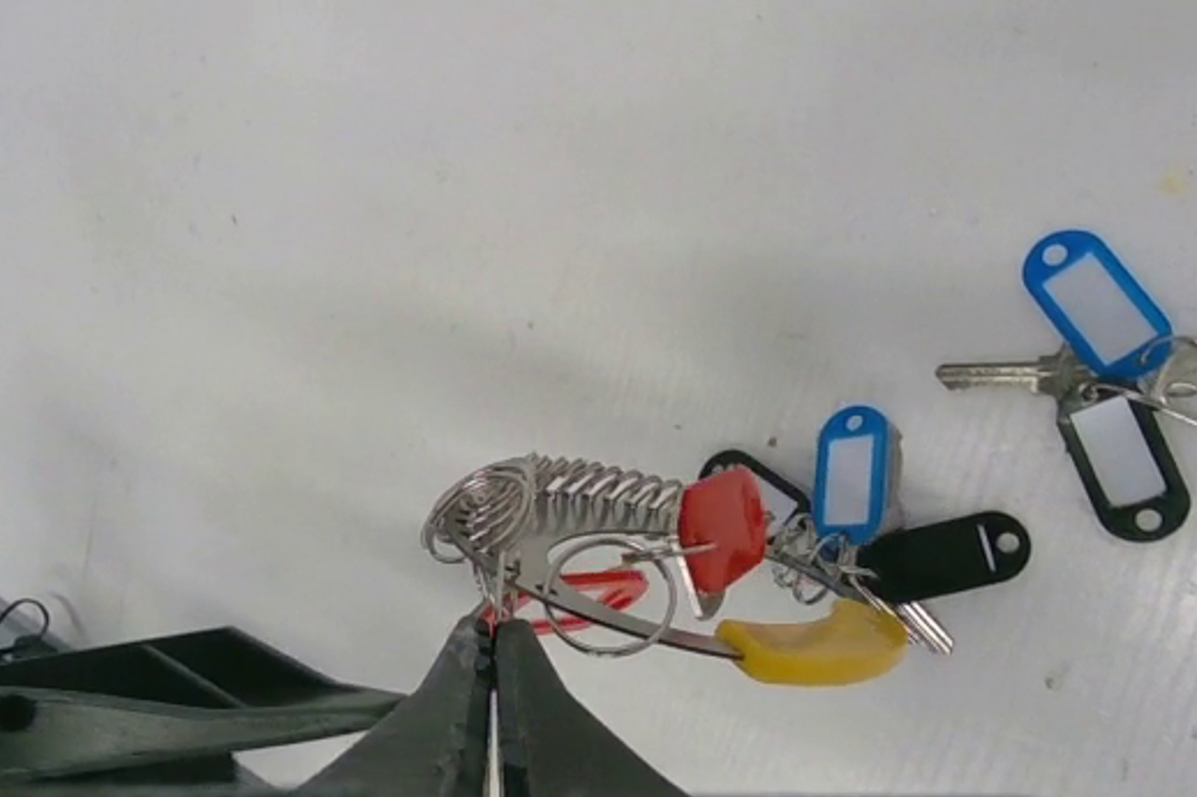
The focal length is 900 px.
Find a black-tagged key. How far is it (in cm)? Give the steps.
Pixel: (971, 550)
Edges: (938, 524), (953, 591)
Span in the image = sqrt((953 - 938)^2 + (591 - 524)^2) = 69 px
Real span: about 2.1 cm
Distance from the camera = focal length * real span / span in the image = 900 * 2.1 / 69 = 27.4 cm
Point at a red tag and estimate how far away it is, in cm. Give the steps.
Pixel: (724, 520)
Edges: (708, 478), (737, 578)
Span in the image = sqrt((737 - 708)^2 + (578 - 478)^2) = 104 px
Real span: about 2.3 cm
Distance from the camera = focal length * real span / span in the image = 900 * 2.3 / 104 = 19.9 cm
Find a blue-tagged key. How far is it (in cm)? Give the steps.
Pixel: (1098, 308)
Edges: (1042, 239), (1151, 371)
Span in the image = sqrt((1151 - 1042)^2 + (371 - 239)^2) = 171 px
Real span: about 4.9 cm
Distance from the camera = focal length * real span / span in the image = 900 * 4.9 / 171 = 25.8 cm
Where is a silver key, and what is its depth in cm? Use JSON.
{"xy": [1052, 375], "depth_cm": 26.2}
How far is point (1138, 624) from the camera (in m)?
0.254
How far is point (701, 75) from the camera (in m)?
0.321
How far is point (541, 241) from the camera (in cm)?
36.0
